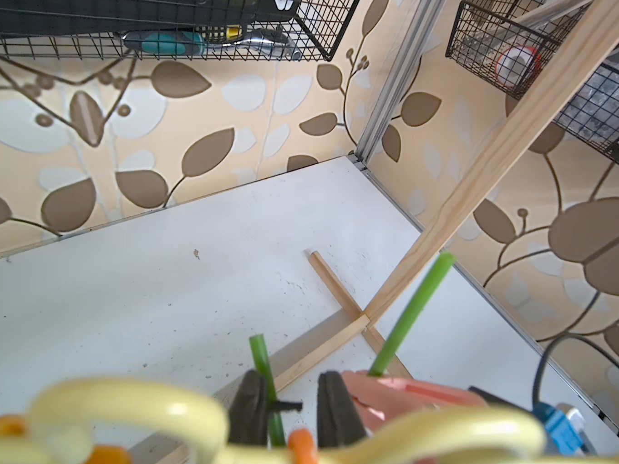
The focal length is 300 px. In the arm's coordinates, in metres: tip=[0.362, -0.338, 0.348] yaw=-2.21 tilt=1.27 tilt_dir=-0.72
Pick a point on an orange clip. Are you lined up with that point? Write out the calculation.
Orange clip: pixel (301, 443)
Spot straight below the gripper: below the picture
Error right in the picture ~ -0.005 m
Error up in the picture ~ -0.019 m (as if seen from straight overhead; perspective puts the point's pixel above the landing spot)
Picture right, in the arm's axes = (cos(yaw), sin(yaw)) = (cos(-2.21), sin(-2.21)) = (-0.597, -0.803)
Picture up, in the arm's axes = (-sin(yaw), cos(yaw)) = (0.803, -0.597)
Move = error right * picture right + error up * picture up = -0.005 * (-0.597, -0.803) + (-0.019) * (0.803, -0.597) = (-0.012, 0.015) m
Target = tip + move = (0.362, -0.338) + (-0.012, 0.015) = (0.350, -0.323) m
Length of the move = sqrt((-0.012)**2 + 0.015**2) = 0.019 m
Lined up (within 0.02 m)? 0.019 < 0.02, so yes
